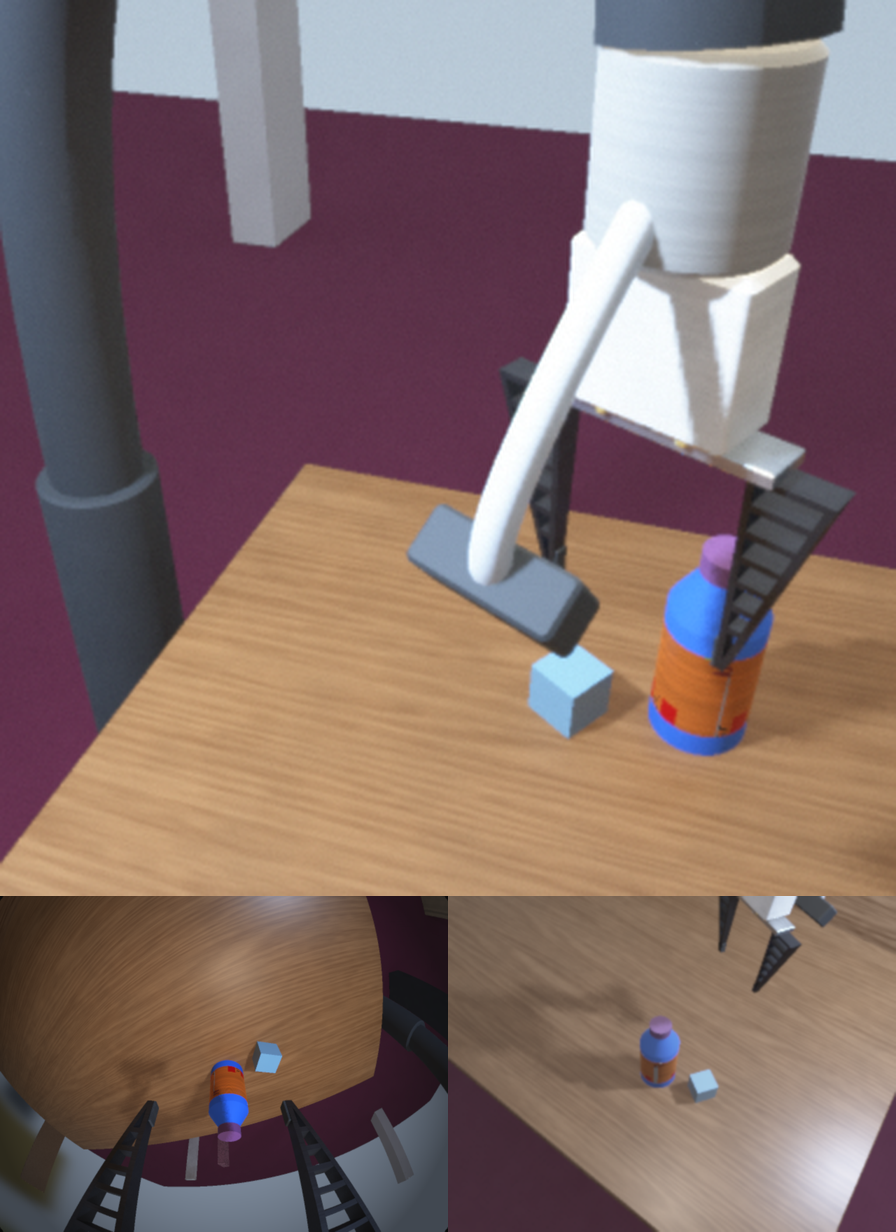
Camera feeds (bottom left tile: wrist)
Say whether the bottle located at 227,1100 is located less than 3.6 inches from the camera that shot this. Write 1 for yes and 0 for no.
0
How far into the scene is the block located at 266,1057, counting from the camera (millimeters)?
242
